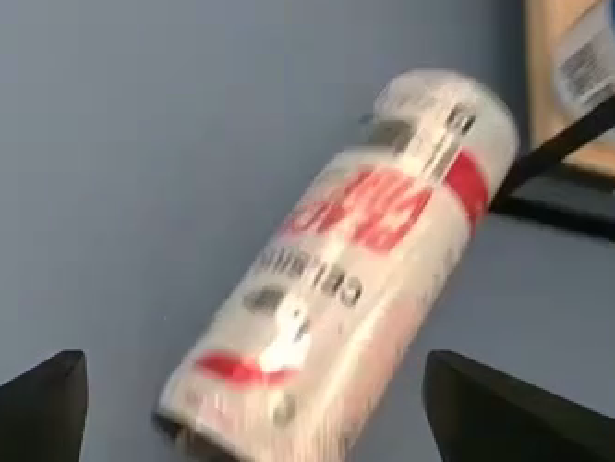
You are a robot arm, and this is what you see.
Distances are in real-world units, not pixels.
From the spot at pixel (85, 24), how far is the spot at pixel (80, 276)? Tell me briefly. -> About 11.5cm.
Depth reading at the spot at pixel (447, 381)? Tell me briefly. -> Somewhere near 10.2cm.
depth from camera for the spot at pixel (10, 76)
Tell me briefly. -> Looks like 23.0cm.
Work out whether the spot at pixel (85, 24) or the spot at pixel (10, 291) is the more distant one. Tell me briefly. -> the spot at pixel (85, 24)
